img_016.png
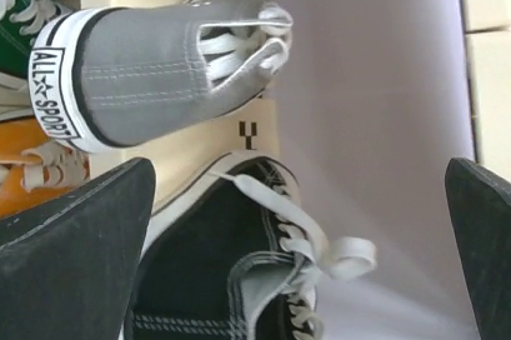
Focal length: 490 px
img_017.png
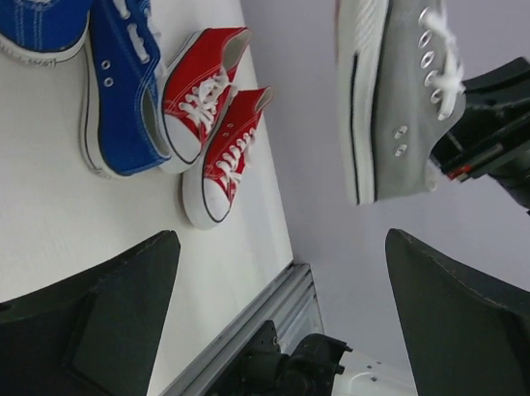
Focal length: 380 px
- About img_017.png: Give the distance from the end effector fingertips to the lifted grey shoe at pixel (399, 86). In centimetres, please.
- about 14.4 cm
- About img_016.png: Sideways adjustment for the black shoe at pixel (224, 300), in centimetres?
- left 3.4 cm
